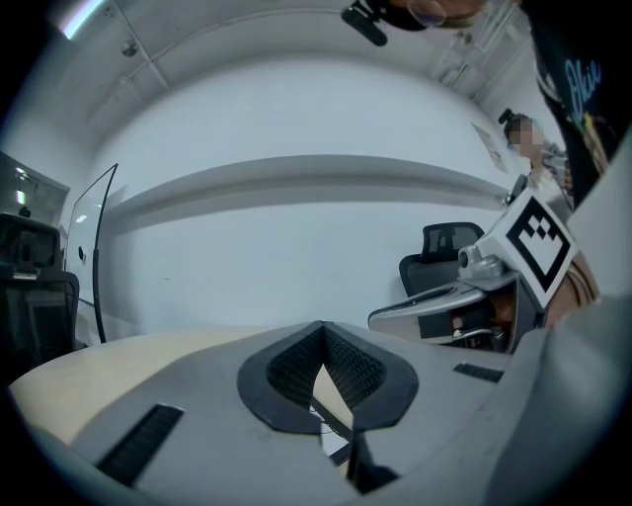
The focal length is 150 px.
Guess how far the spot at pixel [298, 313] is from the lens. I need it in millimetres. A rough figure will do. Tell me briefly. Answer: Estimated at 666 millimetres.
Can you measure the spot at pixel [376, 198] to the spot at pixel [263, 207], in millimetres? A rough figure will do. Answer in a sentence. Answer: It comes to 607 millimetres.
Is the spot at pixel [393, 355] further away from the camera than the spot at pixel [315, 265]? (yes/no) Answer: No.
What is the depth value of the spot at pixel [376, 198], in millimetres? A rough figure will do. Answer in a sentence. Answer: The depth is 760 millimetres.
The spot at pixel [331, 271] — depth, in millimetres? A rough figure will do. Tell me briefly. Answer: Around 699 millimetres.
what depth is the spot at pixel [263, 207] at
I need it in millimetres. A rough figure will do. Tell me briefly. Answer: Somewhere near 725 millimetres.
